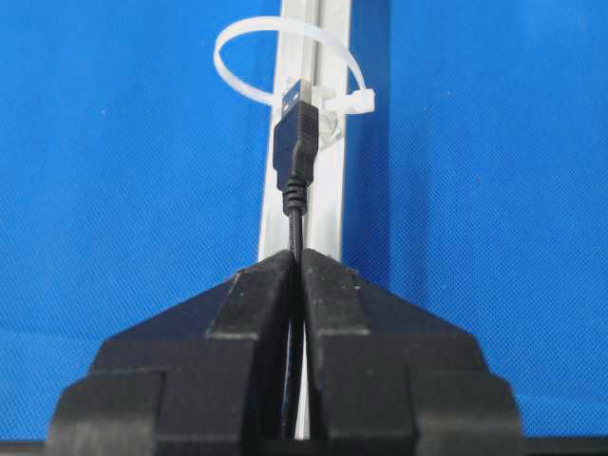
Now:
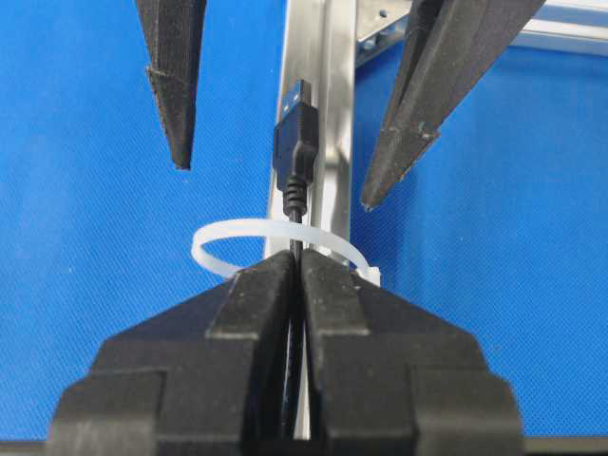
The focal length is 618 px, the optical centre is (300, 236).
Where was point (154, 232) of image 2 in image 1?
[176, 84]
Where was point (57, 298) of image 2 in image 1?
[93, 135]
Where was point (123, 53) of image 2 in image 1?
out of view
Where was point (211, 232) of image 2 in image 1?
[233, 30]
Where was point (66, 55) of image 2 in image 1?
out of view
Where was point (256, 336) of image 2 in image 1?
on the gripper
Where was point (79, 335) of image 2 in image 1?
[113, 165]
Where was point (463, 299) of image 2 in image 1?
[448, 141]
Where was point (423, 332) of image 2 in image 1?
on the gripper
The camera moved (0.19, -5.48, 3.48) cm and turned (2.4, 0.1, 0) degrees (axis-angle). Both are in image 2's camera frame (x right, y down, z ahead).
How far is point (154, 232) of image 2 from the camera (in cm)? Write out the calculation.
In image 1: (176, 84)
Lens distortion: small
With the camera's turn undone = (176, 84) rotated by (-2.4, -0.1, 0) degrees = (176, 111)
Shift in y = 111 - 232 = -121 px
Pixels from centre = 111 - 236 = -125 px
Depth = (focal length · move down - pixels from centre · move ahead) / shift = (618 · (-5.48) - (-125) · 3.48) / (-121) = (-3386.64 - (-435)) / (-121) = -2951.64 / (-121) = 24.4 cm
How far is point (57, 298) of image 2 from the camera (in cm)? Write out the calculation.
In image 1: (93, 135)
Lens distortion: small
With the camera's turn undone = (93, 135) rotated by (-2.4, -0.1, 0) degrees = (93, 161)
Shift in y = 161 - 298 = -137 px
Pixels from centre = 161 - 236 = -75 px
Depth = (focal length · move down - pixels from centre · move ahead) / shift = (618 · (-5.48) - (-75) · 3.48) / (-137) = (-3386.64 - (-261)) / (-137) = -3125.64 / (-137) = 22.8 cm
